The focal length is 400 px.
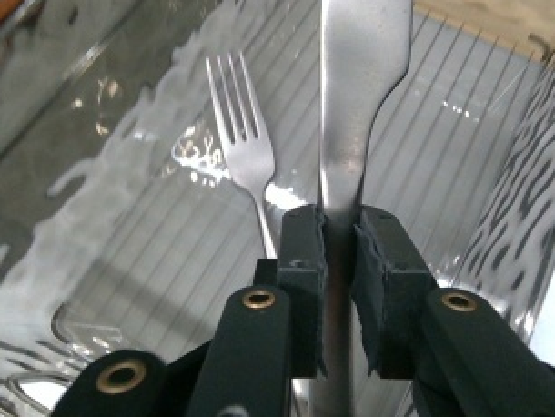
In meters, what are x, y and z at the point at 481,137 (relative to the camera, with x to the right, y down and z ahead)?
(0.104, -0.036, 0.196)

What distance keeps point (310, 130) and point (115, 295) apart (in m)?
0.122

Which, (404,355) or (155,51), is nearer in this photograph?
(404,355)

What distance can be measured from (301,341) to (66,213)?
13.7 centimetres

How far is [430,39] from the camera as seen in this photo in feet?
0.710

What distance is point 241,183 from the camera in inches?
7.65

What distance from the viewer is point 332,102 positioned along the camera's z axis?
0.082 meters

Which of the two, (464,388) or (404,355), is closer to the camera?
(464,388)

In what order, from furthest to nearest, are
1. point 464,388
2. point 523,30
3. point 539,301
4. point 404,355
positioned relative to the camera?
point 523,30, point 539,301, point 404,355, point 464,388

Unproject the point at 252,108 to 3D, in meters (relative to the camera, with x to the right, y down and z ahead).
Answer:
(-0.013, -0.052, 0.207)

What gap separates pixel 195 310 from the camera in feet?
0.580

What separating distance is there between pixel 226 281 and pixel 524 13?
210mm

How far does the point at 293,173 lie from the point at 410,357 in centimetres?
13.1

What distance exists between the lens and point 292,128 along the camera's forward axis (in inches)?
7.97

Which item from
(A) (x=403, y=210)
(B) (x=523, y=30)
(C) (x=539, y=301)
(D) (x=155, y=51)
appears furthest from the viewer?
(B) (x=523, y=30)

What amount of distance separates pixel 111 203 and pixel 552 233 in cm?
17.4

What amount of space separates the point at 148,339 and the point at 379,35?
0.503 feet

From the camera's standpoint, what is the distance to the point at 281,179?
194 millimetres

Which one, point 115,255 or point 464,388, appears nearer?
point 464,388

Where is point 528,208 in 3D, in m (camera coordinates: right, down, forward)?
(0.087, 0.000, 0.133)

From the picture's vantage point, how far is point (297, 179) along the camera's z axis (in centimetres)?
19.4

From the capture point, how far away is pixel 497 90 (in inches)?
8.05

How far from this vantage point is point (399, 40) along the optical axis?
0.259ft
